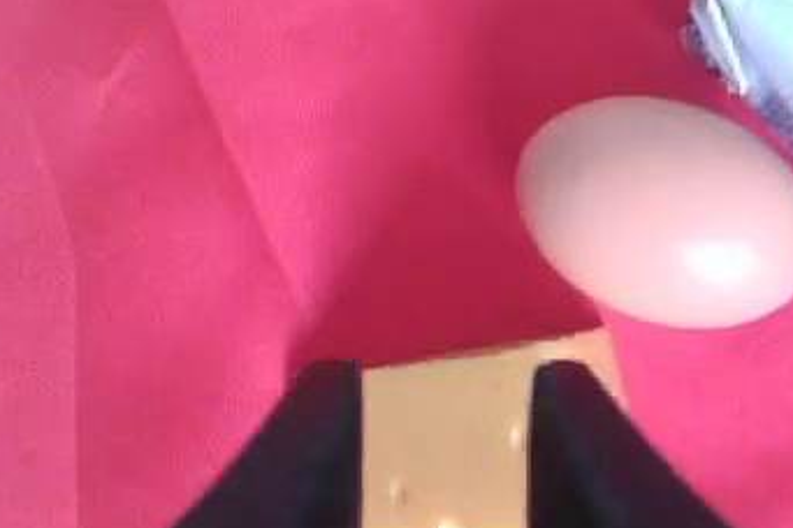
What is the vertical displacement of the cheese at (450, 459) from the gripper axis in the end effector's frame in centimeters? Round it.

6 cm down

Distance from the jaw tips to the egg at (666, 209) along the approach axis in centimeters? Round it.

9 cm

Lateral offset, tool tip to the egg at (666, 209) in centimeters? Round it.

4 cm right

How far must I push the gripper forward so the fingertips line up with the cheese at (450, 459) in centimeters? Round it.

8 cm

